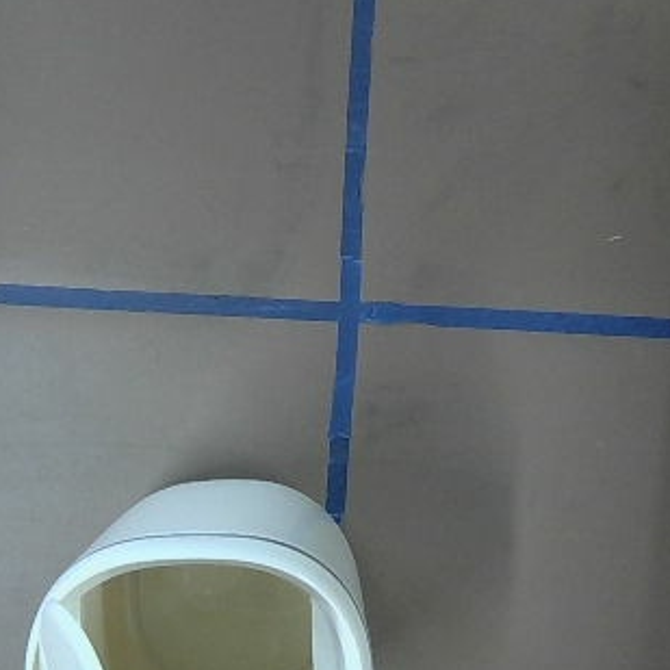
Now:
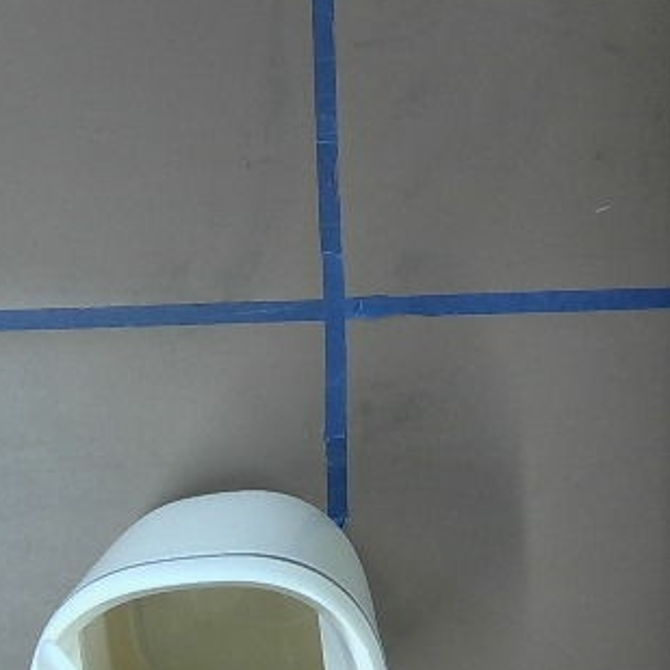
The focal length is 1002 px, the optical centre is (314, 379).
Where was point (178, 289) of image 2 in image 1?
[201, 280]
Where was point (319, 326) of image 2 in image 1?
[333, 327]
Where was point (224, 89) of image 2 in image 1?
[261, 92]
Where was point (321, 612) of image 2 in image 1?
[315, 598]
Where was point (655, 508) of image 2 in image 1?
[642, 530]
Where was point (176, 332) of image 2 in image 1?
[195, 321]
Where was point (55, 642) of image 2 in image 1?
[59, 603]
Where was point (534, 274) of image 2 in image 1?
[544, 294]
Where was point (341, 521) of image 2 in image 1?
[338, 516]
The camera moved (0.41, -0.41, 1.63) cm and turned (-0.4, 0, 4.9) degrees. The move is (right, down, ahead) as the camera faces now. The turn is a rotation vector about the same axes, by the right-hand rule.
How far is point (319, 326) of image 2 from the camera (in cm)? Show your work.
In image 1: (333, 327)
Lens distortion: small
Corrected for the turn = (333, 327) rotated by (0.4, 0, -4.9) degrees = (328, 319)
Parallax in x = 328 - 319 = 9 px, too small to triangulate
Estimated depth ≈ 46.7 cm
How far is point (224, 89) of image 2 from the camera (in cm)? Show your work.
In image 1: (261, 92)
Lens distortion: small
Corrected for the turn = (261, 92) rotated by (0.4, 0, -4.9) degrees = (236, 90)
Parallax in x = 236 - 224 = 12 px
Pixels from centre = 236 - 314 = -78 px
Depth = (focal length · move right - pixels from centre · move ahead) / parallax = (1002 · 0.41 - (-78) · 1.63) / 12 = (410.82 - (-127.14)) / 12 = 537.96 / 12 = 44.8 cm
